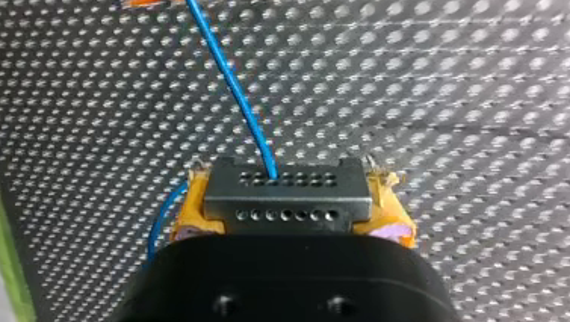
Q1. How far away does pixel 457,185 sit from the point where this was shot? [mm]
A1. Around 373 millimetres

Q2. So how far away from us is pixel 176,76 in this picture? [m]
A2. Around 0.42 metres

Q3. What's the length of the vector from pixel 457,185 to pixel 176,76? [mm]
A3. Around 265 millimetres

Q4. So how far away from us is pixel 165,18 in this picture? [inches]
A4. Around 16 inches

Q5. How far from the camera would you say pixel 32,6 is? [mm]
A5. Around 436 millimetres

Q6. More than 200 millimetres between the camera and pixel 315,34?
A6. Yes

